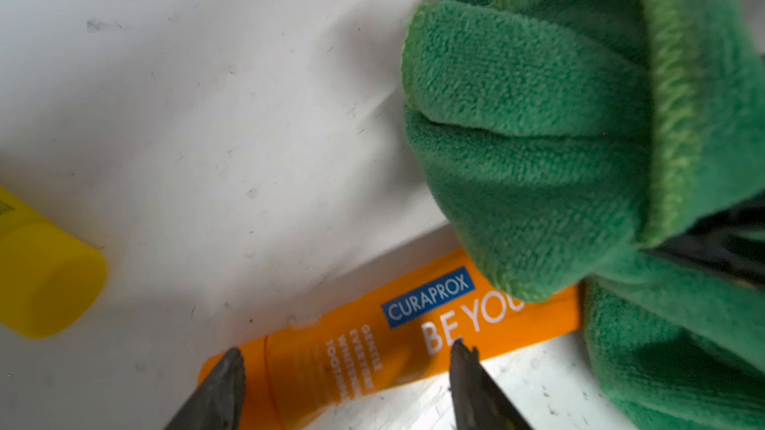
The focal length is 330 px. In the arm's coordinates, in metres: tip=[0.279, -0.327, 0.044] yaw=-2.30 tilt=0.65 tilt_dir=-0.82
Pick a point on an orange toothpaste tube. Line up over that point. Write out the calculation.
Orange toothpaste tube: at (390, 341)
Going straight down, the gripper lands at: (341, 345)
Gap right in the picture: about 0.016 m
Gap up in the picture: about 0.001 m
Picture right, in the arm's axes = (cos(yaw), sin(yaw)) = (cos(-2.30), sin(-2.30)) = (-0.666, -0.746)
Picture up, in the arm's axes = (-sin(yaw), cos(yaw)) = (0.746, -0.666)
Move = gap right * picture right + gap up * picture up = 0.016 * (-0.666, -0.746) + 0.001 * (0.746, -0.666) = (-0.010, -0.013) m
Goal = tip + move = (0.279, -0.327) + (-0.010, -0.013) = (0.269, -0.340) m
Distance to move = sqrt((-0.010)^2 + (-0.013)^2) = 0.016 m
Lined up already (within 0.02 m)? 0.016 < 0.02, so yes
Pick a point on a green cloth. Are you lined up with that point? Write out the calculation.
Green cloth: at (537, 130)
Going straight down, the gripper lands at: (341, 345)
Gap right in the picture: about 0.044 m
Gap up in the picture: about 0.056 m
Picture right, in the arm's axes = (cos(yaw), sin(yaw)) = (cos(-2.30), sin(-2.30)) = (-0.666, -0.746)
Picture up, in the arm's axes = (-sin(yaw), cos(yaw)) = (0.746, -0.666)
Move = gap right * picture right + gap up * picture up = 0.044 * (-0.666, -0.746) + 0.056 * (0.746, -0.666) = (0.012, -0.070) m
Goal = tip + move = (0.279, -0.327) + (0.012, -0.070) = (0.291, -0.397) m
Distance to move = sqrt(0.012^2 + (-0.070)^2) = 0.071 m
Lined up (within 0.02 m)? 0.071 >= 0.02, so no
